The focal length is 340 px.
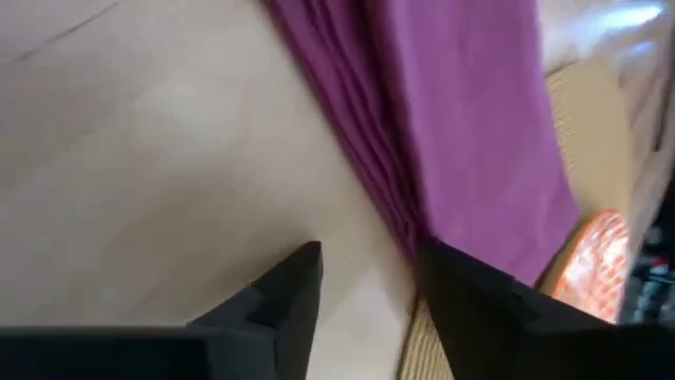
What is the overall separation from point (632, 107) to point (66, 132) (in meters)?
0.413

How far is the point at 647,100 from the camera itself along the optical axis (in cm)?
34.8

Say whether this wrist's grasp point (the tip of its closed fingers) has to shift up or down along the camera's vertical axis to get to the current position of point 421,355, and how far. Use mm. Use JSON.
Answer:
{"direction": "down", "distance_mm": 59}

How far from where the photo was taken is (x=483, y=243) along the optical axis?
155 mm

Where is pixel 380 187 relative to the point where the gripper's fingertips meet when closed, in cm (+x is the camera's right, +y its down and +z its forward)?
(0.4, -2.1, 0.9)

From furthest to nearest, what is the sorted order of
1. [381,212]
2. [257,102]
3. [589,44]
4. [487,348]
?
[589,44] > [381,212] > [257,102] > [487,348]

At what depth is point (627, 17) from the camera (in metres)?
0.263

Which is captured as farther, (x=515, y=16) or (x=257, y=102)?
(x=515, y=16)

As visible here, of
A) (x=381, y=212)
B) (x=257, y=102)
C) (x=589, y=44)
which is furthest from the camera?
(x=589, y=44)

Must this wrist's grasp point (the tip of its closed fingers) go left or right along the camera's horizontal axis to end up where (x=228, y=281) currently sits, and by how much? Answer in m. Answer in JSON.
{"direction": "left", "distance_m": 0.041}

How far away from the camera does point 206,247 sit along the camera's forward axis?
0.287 ft

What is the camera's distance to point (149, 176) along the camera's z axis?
0.076 metres

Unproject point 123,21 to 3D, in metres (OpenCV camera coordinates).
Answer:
(-0.043, -0.034, 0.067)

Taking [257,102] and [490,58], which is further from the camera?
[490,58]

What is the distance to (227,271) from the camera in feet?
0.304

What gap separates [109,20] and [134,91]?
0.013 m

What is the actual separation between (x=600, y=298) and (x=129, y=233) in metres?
0.294

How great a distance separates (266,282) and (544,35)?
18.9 centimetres

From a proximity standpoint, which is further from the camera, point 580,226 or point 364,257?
point 580,226

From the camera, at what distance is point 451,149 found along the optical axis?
0.133 meters

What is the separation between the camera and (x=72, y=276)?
0.070m

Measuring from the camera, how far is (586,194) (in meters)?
0.251

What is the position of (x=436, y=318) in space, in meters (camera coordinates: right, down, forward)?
(0.025, 0.032, 0.088)

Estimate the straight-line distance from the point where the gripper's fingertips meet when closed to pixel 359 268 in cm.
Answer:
1.9

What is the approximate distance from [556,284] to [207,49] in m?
0.215

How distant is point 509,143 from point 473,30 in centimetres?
5.6

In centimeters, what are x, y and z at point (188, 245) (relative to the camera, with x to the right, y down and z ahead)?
(-3.8, 1.3, 8.4)
